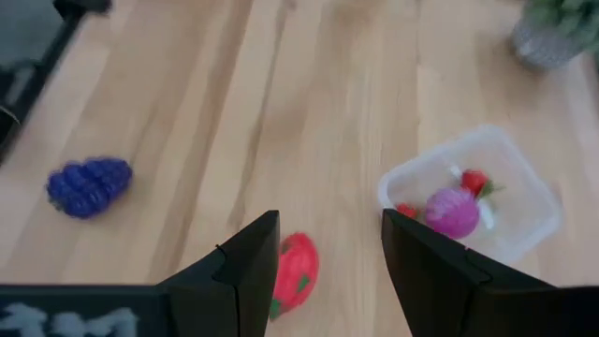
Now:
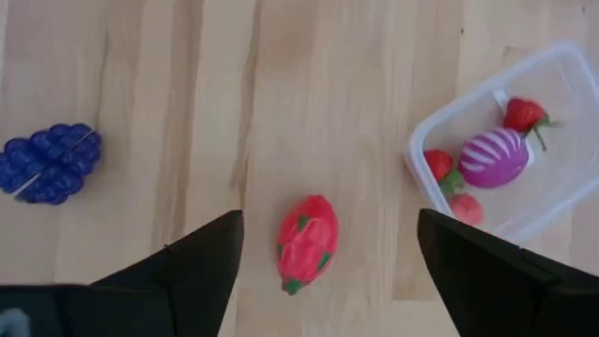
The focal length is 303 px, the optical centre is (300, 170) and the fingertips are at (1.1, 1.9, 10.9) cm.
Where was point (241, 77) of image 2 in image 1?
[248, 141]
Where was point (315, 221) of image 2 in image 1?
[298, 249]
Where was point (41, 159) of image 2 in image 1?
[87, 176]
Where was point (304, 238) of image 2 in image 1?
[287, 261]
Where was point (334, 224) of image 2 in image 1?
[315, 256]
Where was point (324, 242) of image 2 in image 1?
[304, 265]
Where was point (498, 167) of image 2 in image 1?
[455, 215]
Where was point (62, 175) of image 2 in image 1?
[97, 191]
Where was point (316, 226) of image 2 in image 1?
[298, 253]
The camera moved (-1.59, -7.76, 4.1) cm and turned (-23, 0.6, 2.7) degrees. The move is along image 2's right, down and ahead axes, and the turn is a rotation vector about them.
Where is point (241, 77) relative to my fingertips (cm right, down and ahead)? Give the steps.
In image 1: (248, 141)
Lens distortion: small
With the camera's turn undone = (248, 141) rotated by (23, -0.6, -2.7) degrees = (233, 9)
Shift in y = 9 - 77 = -68 px
Pixels from centre = 9 - 170 = -161 px
Depth = (focal length * move down - pixels from centre * move ahead) / shift = (303 * (-7.76) - (-161) * 4.1) / (-68) = (-2351.28 - (-660.1)) / (-68) = -1691.18 / (-68) = 24.9 cm
Right of the camera = (x - centre x) * depth / focal length = (241 - 300) * 24.9 / 303 = -4.8 cm
Down from the camera = (y - centre y) * depth / focal length = (77 - 170) * 24.9 / 303 = -7.6 cm
Offset = (right, down, depth) - fingertips = (-4.8, -7.6, 24.9) - (1.1, 1.9, 10.9) = (-5.9, -9.5, 14.0) cm
Would the fingertips close on that exact spot? no
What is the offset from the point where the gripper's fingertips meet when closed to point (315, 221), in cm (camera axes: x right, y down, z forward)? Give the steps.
In image 1: (298, 249)
Lens distortion: small
With the camera's turn undone = (298, 249) rotated by (23, -0.6, -2.7) degrees = (296, 125)
Shift in y = 125 - 221 = -96 px
Pixels from centre = 125 - 170 = -45 px
Depth = (focal length * move down - pixels from centre * move ahead) / shift = (303 * (-7.76) - (-45) * 4.1) / (-96) = (-2351.28 - (-184.5)) / (-96) = -2166.78 / (-96) = 22.6 cm
Right of the camera = (x - centre x) * depth / focal length = (315 - 300) * 22.6 / 303 = 1.1 cm
Down from the camera = (y - centre y) * depth / focal length = (221 - 170) * 22.6 / 303 = 3.8 cm
Offset = (right, down, depth) - fingertips = (1.1, 3.8, 22.6) - (1.1, 1.9, 10.9) = (0.0, 1.9, 11.7) cm
Would the fingertips close on that exact spot? no
